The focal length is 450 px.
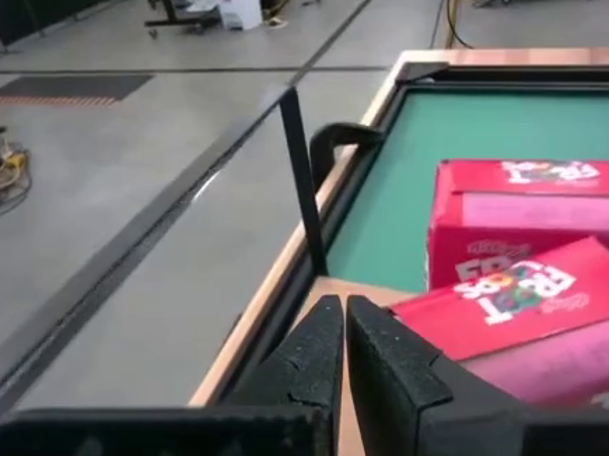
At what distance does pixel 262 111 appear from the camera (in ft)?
0.676

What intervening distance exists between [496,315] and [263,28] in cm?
405.8

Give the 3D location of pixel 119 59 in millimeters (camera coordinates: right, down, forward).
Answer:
(-1515, -1382, 3708)

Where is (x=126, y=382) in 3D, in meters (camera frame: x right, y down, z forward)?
(-0.533, 0.464, 1.343)

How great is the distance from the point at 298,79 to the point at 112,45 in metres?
2.151

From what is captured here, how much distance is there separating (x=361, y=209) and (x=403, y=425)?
362mm

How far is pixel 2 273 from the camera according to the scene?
183.8 centimetres

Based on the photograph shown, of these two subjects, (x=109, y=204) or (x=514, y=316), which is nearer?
(x=514, y=316)

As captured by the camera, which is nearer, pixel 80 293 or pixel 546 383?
pixel 546 383

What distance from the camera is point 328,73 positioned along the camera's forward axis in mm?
2869

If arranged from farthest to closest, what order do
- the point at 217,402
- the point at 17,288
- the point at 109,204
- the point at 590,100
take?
1. the point at 109,204
2. the point at 17,288
3. the point at 590,100
4. the point at 217,402

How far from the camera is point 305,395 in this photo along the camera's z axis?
60 mm

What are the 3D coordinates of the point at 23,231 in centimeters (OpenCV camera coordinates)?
(-128.4, 1.6, 204.7)

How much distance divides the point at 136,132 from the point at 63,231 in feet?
2.866

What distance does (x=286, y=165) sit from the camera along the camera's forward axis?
2123mm

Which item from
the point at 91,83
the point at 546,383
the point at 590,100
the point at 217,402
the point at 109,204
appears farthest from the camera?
the point at 91,83

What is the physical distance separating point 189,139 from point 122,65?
1.629 meters

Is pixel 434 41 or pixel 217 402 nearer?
pixel 217 402

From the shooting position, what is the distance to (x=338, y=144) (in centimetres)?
48.9

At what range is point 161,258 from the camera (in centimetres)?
175.9

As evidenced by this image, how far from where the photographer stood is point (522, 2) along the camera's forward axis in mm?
3381

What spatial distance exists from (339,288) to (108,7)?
595.3 cm

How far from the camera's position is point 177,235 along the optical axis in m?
1.851
